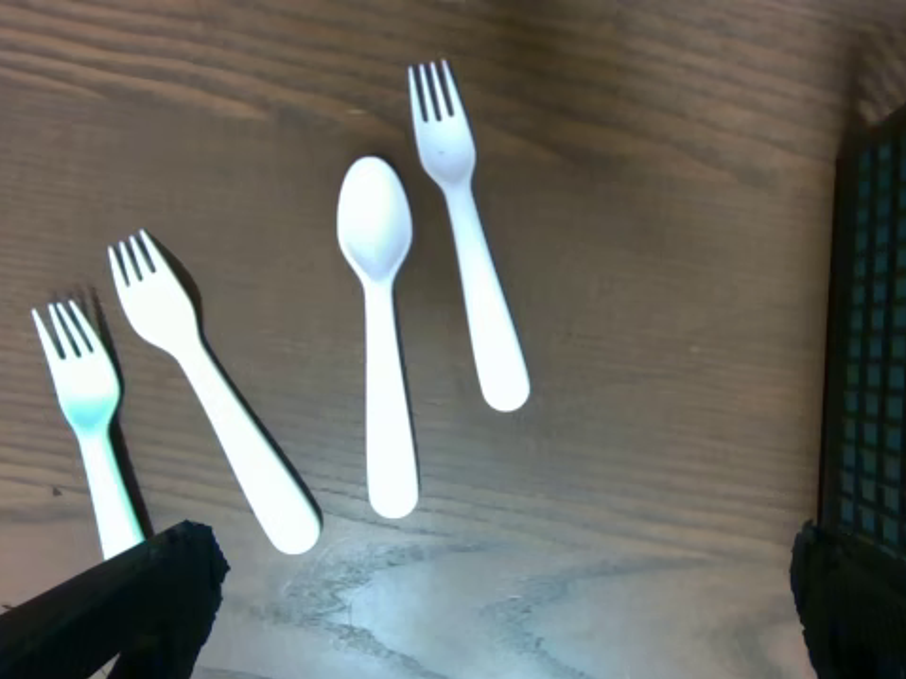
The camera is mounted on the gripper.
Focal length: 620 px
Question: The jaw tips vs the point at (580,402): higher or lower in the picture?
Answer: Lower

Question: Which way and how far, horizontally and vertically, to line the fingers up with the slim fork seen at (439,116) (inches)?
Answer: Left by 1.1 inches, up by 1.6 inches

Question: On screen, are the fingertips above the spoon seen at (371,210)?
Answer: No

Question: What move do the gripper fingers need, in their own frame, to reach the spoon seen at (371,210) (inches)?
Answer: Left by 2.3 inches, up by 0.1 inches, forward by 7.9 inches

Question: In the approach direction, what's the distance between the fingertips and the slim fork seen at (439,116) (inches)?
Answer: About 9.0 inches

